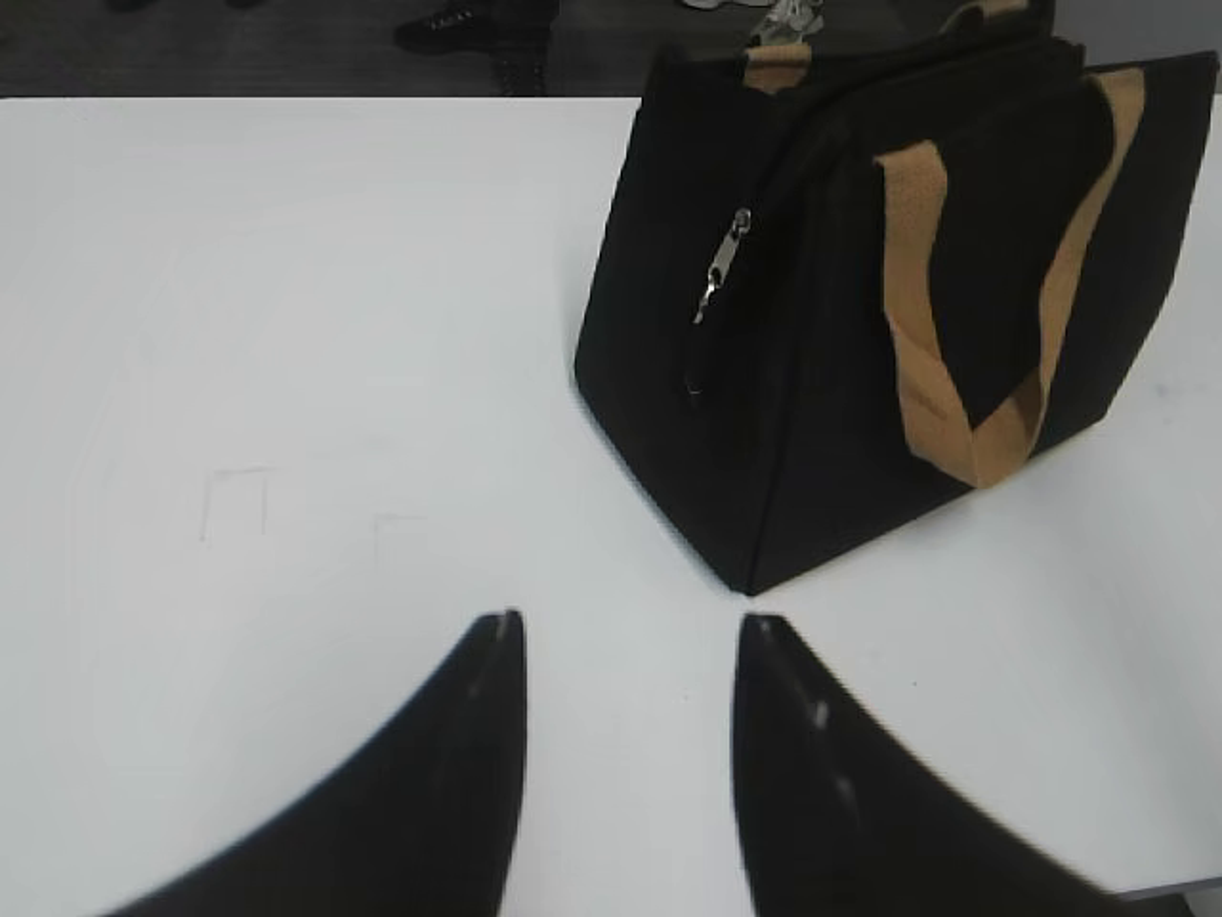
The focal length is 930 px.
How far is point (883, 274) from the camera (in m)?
0.306
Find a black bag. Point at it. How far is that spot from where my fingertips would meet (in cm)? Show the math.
Where the fingertips would meet: pixel (633, 685), depth ≈ 12.0 cm
Black bag: pixel (841, 344), depth ≈ 31.9 cm
Forward = object depth - fingertip depth = 31.9 - 12.0 = 19.9 cm
Right of the fingertips ≈ 7.4 cm
Down from the fingertips ≈ -6.2 cm
Total distance = √(forward² + right² + down²) = √(19.9² + 7.4² + (-6.2)²) = 22.1 cm
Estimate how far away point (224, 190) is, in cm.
59.0
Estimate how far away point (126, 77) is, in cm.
175.4
